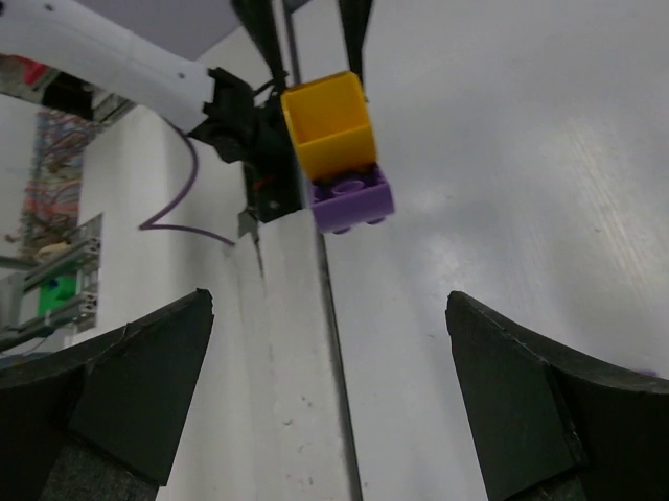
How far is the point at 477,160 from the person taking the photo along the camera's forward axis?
17.15 inches

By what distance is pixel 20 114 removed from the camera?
2.01m

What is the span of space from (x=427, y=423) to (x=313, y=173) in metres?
0.32

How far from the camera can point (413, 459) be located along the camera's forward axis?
0.40 metres

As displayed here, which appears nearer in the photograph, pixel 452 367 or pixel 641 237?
pixel 641 237

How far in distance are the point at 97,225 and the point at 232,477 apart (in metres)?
0.60

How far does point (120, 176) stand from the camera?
841mm

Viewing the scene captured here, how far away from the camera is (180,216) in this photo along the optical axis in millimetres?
706

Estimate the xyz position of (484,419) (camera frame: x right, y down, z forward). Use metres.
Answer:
(0.038, 0.046, 0.109)

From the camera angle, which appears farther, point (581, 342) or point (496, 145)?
point (496, 145)

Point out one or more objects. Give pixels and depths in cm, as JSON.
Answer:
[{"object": "purple brick", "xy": [352, 198], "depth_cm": 15.7}, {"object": "orange brick", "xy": [327, 123], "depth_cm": 17.2}]

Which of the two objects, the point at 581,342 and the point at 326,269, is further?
the point at 326,269

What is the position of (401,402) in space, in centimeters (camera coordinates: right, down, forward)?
(6.0, 15.7, 41.7)

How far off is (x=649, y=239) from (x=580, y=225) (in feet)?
0.17

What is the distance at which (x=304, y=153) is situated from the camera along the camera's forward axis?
0.16 m

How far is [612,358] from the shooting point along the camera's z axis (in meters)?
0.33

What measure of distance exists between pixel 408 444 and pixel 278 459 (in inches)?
6.81

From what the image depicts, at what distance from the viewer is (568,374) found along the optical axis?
0.242 ft
